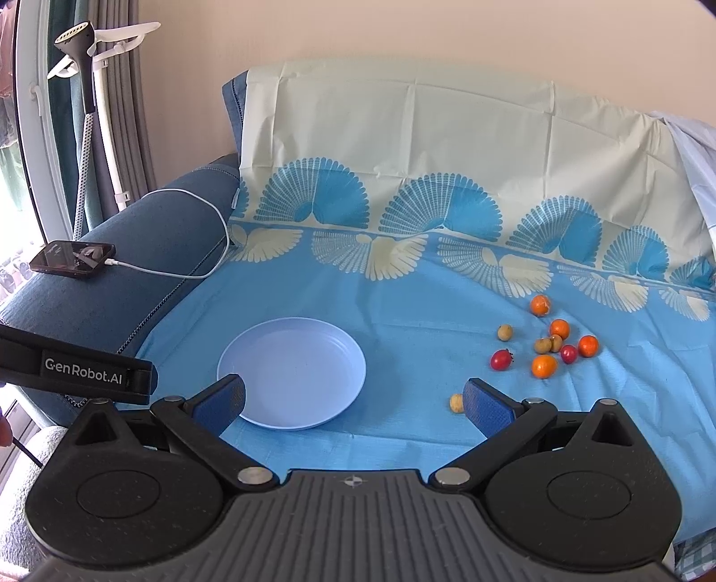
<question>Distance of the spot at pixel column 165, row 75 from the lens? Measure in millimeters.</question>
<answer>750 mm</answer>
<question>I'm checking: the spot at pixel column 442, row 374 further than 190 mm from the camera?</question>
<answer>yes</answer>
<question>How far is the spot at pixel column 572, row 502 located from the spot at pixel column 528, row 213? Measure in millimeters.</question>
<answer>691 mm</answer>
